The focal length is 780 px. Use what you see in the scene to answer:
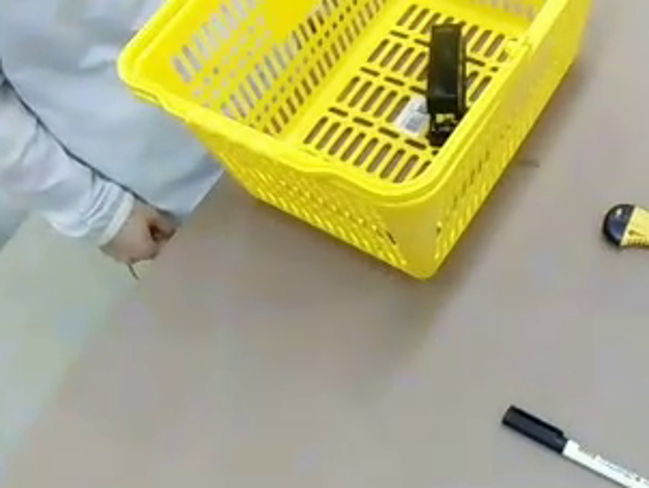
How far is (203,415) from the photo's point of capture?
0.599 m

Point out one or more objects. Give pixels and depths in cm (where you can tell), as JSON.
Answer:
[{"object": "beige table", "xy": [316, 448], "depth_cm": 56.8}, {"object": "large yellow latticed plastic basket", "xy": [299, 179]}, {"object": "black cap", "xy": [536, 428], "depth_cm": 53.2}]

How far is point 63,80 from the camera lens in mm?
751

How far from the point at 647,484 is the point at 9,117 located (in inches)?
26.36

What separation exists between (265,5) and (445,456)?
0.384 metres

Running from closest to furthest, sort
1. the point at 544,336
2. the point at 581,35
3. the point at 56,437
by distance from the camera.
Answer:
the point at 544,336 → the point at 56,437 → the point at 581,35

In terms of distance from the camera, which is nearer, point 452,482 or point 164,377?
point 452,482

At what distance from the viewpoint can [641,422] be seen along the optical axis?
0.526 m

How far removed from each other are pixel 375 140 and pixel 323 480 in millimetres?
299

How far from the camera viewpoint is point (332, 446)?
0.566 meters

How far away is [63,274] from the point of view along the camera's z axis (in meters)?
1.820

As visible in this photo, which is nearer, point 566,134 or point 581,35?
point 566,134

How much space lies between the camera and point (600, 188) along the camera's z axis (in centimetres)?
62.5

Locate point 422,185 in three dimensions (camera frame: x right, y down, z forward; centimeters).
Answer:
(5.5, -3.3, 43.7)

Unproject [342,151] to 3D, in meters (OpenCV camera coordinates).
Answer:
(0.016, -0.082, 0.687)

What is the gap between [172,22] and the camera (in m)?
0.552

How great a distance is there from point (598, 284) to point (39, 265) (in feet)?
5.145

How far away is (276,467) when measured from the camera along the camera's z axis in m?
0.567
